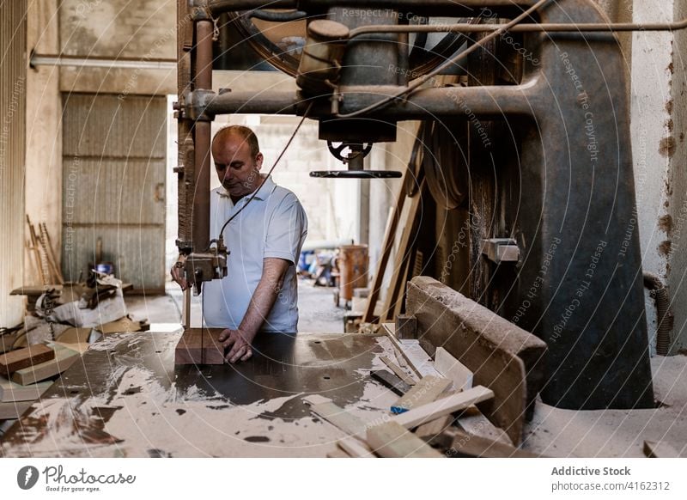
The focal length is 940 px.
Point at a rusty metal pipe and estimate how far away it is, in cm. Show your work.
Pixel: (202, 142)
Edges: (200, 250), (203, 20)
Size in the image = √((203 − 200)² + (250 − 20)²) = 230 px
Real size ≈ 68.8 cm
Depth = focal length × real size / size in the image = 940 × 68.8 / 230 = 281.2 cm
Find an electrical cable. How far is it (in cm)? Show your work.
Pixel: (270, 169)
Edges: (219, 238), (312, 102)
Size in the image = √((312 − 219)² + (238 − 102)²) = 165 px
Real size ≈ 50.9 cm
Depth = focal length × real size / size in the image = 940 × 50.9 / 165 = 290.0 cm
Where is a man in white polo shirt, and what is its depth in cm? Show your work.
Pixel: (251, 247)
Edges: (246, 127), (249, 357)
Size in the image = √((249 − 246)² + (357 − 127)²) = 230 px
Real size ≈ 91.0 cm
Depth = focal length × real size / size in the image = 940 × 91.0 / 230 = 371.9 cm
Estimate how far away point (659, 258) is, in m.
3.258
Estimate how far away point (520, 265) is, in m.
2.915
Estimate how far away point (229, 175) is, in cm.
370.4
